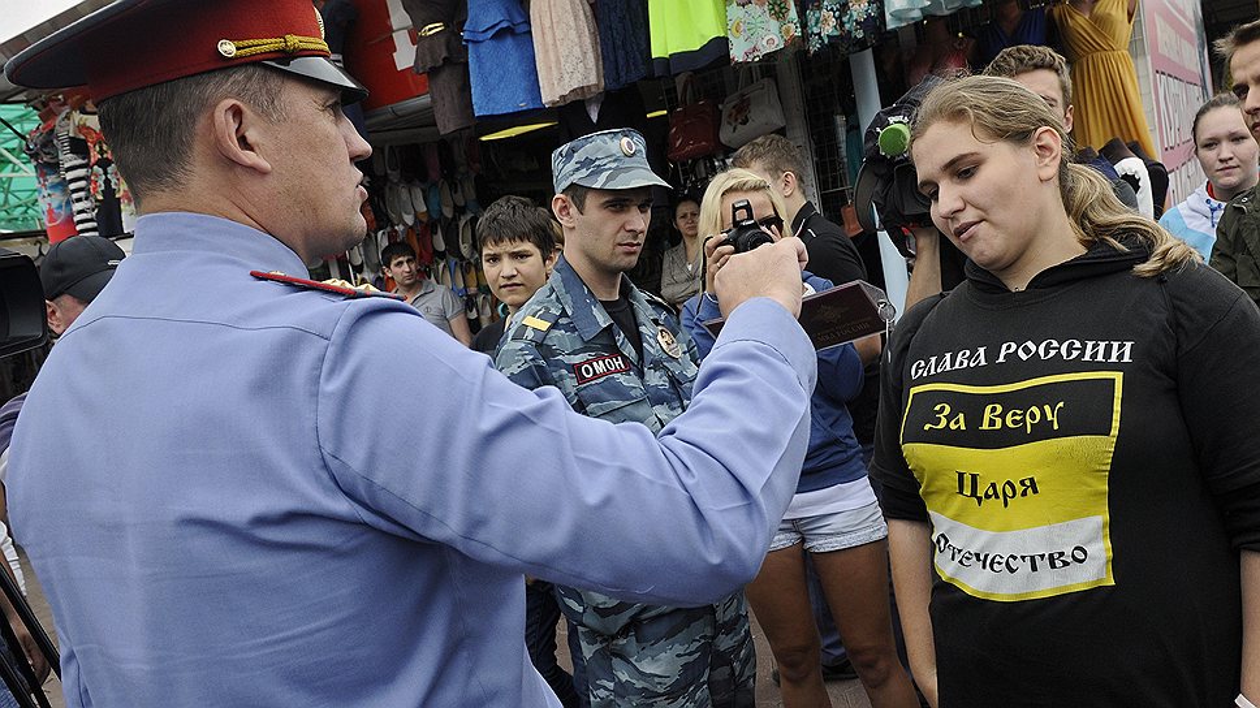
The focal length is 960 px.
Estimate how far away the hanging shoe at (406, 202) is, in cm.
765.6
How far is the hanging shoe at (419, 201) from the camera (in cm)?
768.0
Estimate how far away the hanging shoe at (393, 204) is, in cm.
769.9
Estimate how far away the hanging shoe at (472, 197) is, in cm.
774.6
